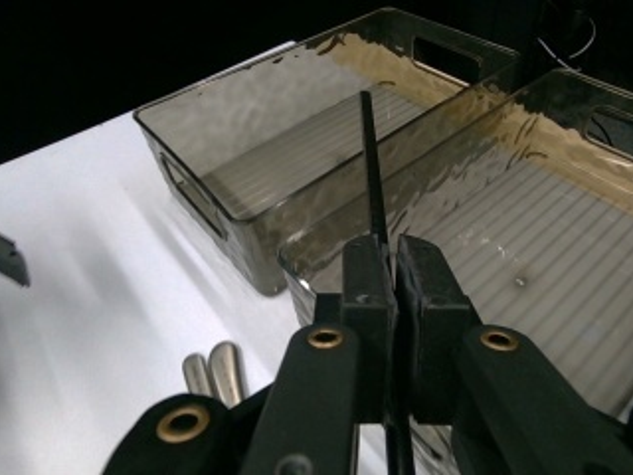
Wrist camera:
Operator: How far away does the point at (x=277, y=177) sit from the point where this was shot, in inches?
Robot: About 14.7 inches from the camera.
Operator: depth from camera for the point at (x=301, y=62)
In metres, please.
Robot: The camera is 0.390 metres from the point at (x=301, y=62).
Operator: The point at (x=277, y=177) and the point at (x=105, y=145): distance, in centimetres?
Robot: Approximately 19.1 centimetres.
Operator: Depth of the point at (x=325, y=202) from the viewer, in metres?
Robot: The camera is 0.262 metres from the point at (x=325, y=202).
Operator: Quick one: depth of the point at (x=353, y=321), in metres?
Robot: That's 0.074 metres.
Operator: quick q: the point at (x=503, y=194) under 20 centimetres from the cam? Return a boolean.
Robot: False
